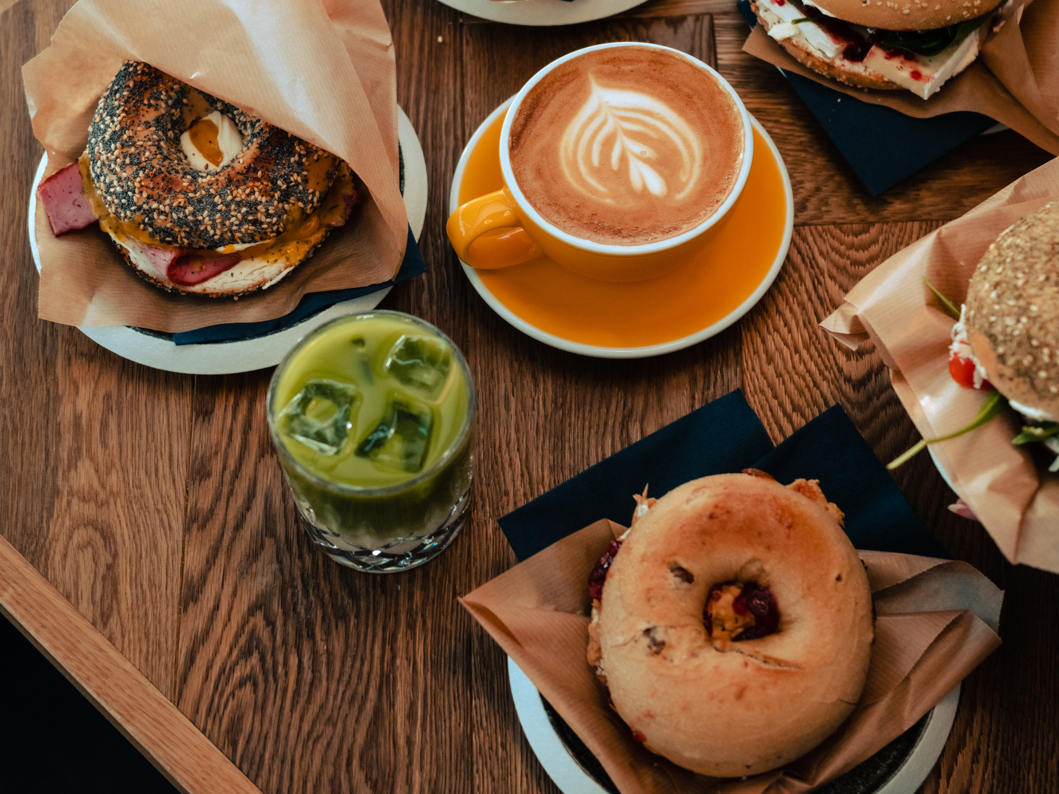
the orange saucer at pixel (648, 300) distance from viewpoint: 690mm
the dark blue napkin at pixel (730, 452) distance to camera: 641mm
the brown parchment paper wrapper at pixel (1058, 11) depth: 716mm
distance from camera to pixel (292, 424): 608mm
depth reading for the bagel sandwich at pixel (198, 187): 676mm
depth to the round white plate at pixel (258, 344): 678mm
